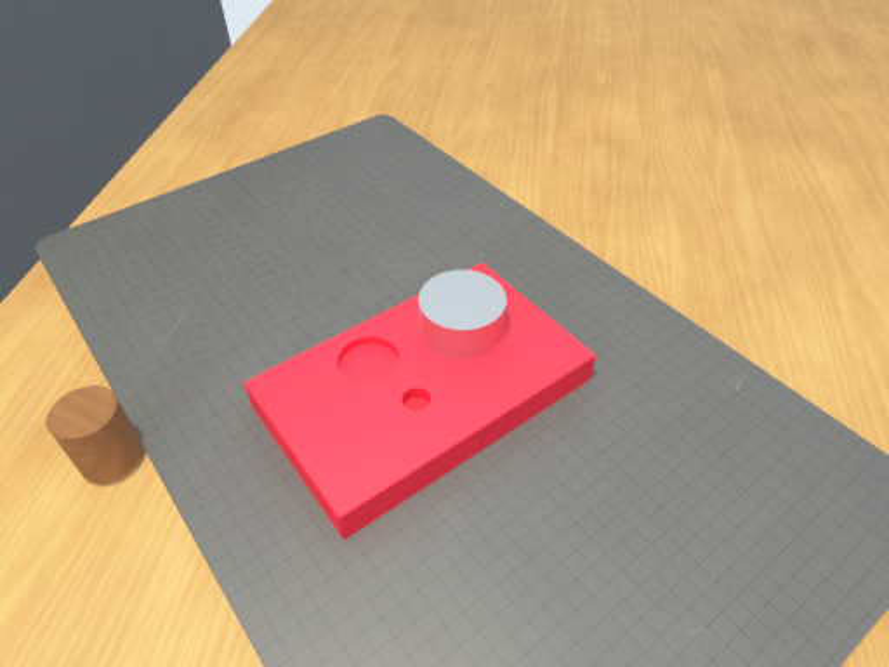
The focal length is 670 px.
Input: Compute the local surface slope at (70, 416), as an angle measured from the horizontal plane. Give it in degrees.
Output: About 0 degrees.
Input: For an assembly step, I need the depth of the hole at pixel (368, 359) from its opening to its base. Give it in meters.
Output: About 0.005 meters.
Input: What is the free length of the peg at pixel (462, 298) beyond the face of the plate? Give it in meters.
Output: About 0.020 meters.
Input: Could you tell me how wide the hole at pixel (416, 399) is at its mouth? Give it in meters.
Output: About 0.013 meters.
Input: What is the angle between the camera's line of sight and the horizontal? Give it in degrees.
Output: About 46 degrees.
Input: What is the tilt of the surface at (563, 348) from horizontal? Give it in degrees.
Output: About 0 degrees.
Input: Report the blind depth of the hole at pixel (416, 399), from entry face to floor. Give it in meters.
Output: About 0.007 meters.
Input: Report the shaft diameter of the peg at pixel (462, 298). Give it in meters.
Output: About 0.041 meters.
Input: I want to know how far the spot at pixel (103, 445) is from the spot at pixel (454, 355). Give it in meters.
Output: About 0.154 meters.
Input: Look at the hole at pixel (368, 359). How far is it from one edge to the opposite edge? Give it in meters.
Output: About 0.029 meters.
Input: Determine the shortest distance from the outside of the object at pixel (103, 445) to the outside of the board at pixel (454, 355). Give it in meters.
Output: About 0.050 meters.
